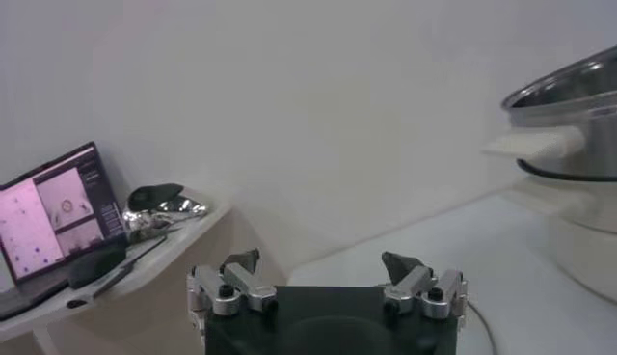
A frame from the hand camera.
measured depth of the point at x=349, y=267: 0.643 m
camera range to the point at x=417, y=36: 0.632 m
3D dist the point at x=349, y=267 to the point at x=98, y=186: 0.631 m
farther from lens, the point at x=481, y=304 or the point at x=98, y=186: the point at x=98, y=186
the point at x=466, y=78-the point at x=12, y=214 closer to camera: the point at x=466, y=78
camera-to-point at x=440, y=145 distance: 0.669 m
